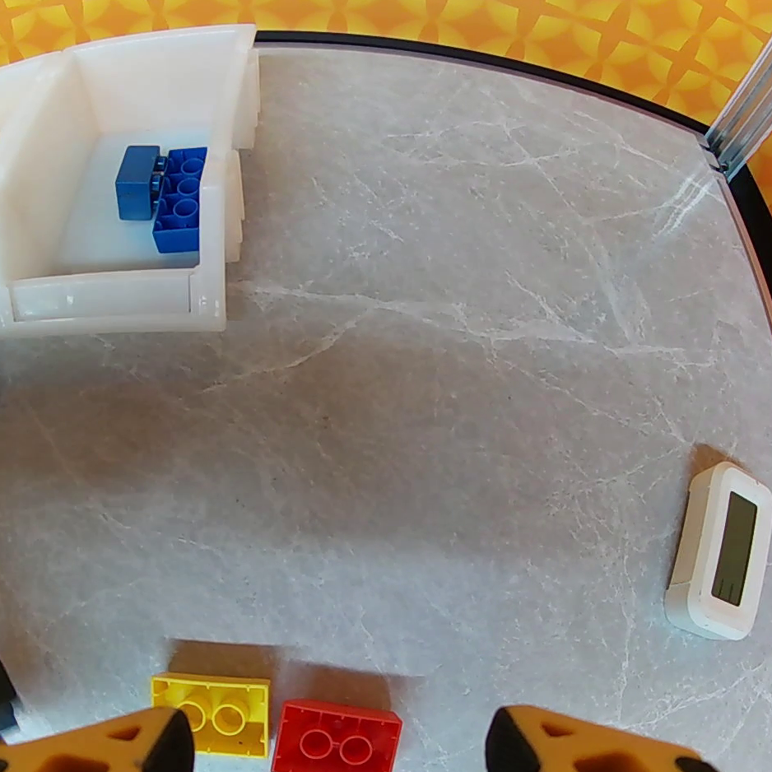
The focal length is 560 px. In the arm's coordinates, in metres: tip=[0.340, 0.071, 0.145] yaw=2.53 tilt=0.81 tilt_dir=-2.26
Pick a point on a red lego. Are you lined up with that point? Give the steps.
Red lego: pixel (337, 744)
Where the gripper would land if it went straight down: (307, 665)
Offset right in the picture ≈ 0.010 m
Offset up in the picture ≈ -0.032 m
Picture right, in the arm's axes = (cos(yaw), sin(yaw)) = (cos(2.53), sin(2.53)) = (-0.819, 0.574)
Picture up, in the arm's axes = (-sin(yaw), cos(yaw)) = (-0.574, -0.819)
Move = offset right * picture right + offset up * picture up = 0.010 * (-0.819, 0.574) + (-0.032) * (-0.574, -0.819) = (0.010, 0.032) m
New position = tip + move = (0.340, 0.071) + (0.010, 0.032) = (0.350, 0.103) m
Distance to move = sqrt(0.010^2 + 0.032^2) = 0.034 m
Lined up (within 0.02 m)? 0.034 >= 0.02, so no
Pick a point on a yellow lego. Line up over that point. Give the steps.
Yellow lego: pixel (213, 714)
Where the gripper would land if it went straight down: (307, 665)
Offset right in the picture ≈ -0.039 m
Offset up in the picture ≈ -0.020 m
Picture right, in the arm's axes = (cos(yaw), sin(yaw)) = (cos(2.53), sin(2.53)) = (-0.819, 0.574)
Picture up, in the arm's axes = (-sin(yaw), cos(yaw)) = (-0.574, -0.819)
Move = offset right * picture right + offset up * picture up = -0.039 * (-0.819, 0.574) + (-0.020) * (-0.574, -0.819) = (0.043, -0.006) m
New position = tip + move = (0.340, 0.071) + (0.043, -0.006) = (0.383, 0.065) m
Distance to move = sqrt(0.043^2 + (-0.006)^2) = 0.043 m
Already lined up (within 0.02 m)? 0.043 >= 0.02, so no
